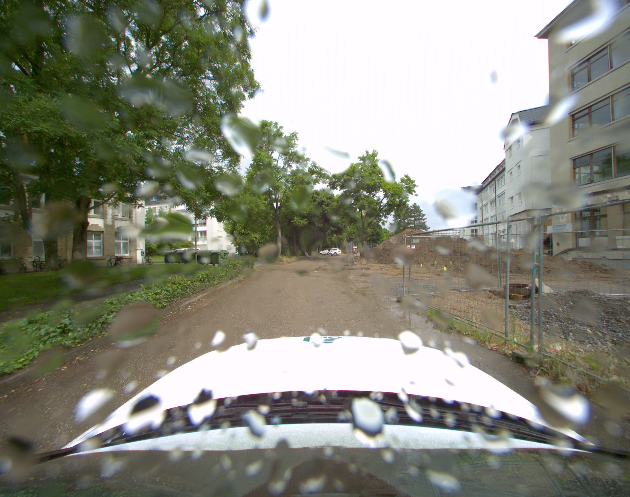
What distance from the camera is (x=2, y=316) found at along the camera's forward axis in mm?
5175

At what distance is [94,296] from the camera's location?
7220 mm

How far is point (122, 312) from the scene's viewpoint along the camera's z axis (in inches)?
172

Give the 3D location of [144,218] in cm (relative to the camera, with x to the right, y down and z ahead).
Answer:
(-1813, -289, 2435)

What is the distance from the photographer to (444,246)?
67.2ft

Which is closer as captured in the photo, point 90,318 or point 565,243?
point 90,318

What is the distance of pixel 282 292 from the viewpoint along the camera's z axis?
8862 mm

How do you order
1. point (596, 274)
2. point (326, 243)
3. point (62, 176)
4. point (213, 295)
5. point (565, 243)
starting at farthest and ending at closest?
point (326, 243), point (565, 243), point (596, 274), point (213, 295), point (62, 176)

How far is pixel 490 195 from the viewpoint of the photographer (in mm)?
60697

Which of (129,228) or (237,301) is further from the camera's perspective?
(129,228)

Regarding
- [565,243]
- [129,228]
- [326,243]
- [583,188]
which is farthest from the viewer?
[326,243]

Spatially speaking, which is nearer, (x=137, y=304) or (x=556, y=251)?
(x=137, y=304)

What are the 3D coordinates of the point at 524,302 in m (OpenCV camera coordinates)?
(5.33, 1.43, 6.13)

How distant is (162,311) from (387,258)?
2140 centimetres

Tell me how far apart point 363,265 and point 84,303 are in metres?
17.7

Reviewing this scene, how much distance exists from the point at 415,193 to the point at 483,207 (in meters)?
59.6

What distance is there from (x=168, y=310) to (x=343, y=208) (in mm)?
21831

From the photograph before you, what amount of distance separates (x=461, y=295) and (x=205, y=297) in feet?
26.4

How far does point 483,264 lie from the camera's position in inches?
617

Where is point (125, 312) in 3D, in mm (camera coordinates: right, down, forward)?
(-3634, 1204, 4418)

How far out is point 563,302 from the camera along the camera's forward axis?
5330 mm

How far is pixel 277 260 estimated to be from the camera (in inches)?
955

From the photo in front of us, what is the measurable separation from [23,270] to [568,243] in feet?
138
